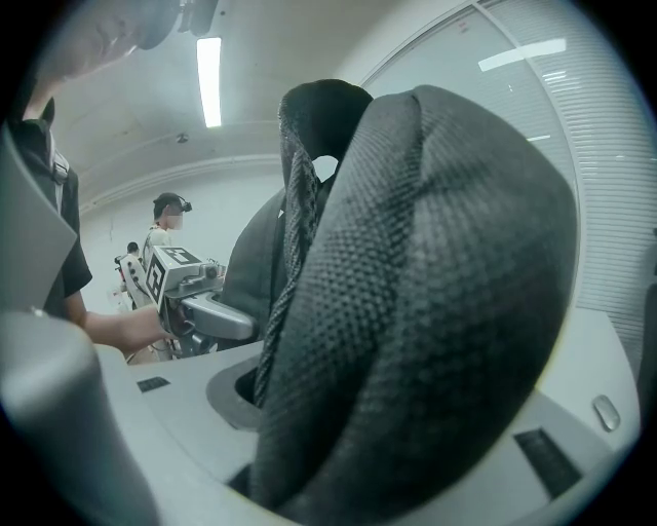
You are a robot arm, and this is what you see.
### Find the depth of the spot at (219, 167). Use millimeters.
About 2208 mm.

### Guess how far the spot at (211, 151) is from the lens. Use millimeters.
About 1977 mm.

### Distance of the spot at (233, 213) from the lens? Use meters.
About 2.599 m.

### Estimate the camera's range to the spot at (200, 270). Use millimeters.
About 186 mm.

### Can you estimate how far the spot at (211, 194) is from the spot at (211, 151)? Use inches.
About 31.5 in.

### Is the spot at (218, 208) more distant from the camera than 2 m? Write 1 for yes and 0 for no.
1

